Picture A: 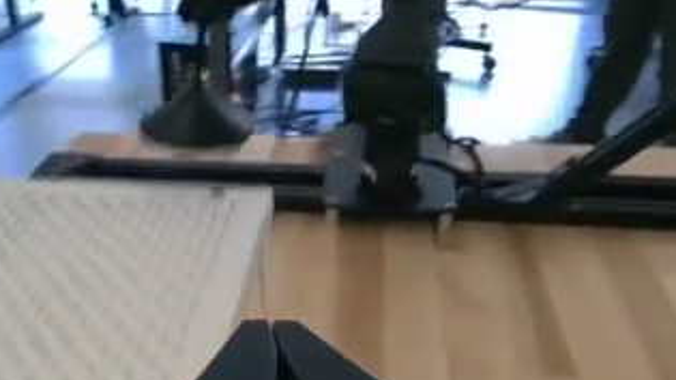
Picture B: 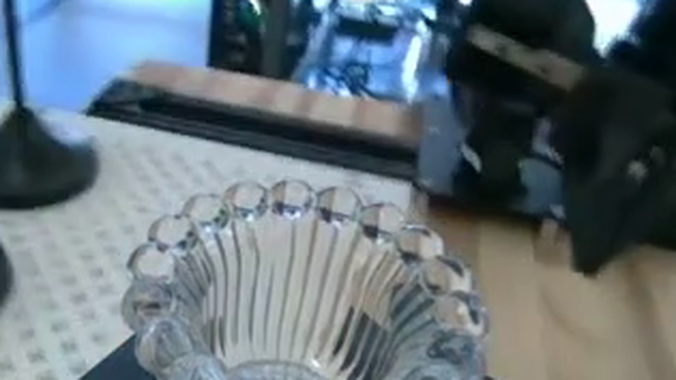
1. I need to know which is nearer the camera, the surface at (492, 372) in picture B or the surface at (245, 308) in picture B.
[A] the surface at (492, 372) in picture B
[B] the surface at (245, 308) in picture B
B
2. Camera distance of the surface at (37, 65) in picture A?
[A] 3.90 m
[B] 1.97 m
A
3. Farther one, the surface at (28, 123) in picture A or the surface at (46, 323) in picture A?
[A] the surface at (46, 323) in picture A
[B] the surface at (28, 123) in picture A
B
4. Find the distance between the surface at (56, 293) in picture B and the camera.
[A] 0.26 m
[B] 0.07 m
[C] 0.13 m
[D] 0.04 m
A
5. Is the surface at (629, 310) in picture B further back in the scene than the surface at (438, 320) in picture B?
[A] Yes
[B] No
A
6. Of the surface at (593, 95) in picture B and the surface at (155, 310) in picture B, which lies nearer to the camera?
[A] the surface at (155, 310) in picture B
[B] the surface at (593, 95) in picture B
A
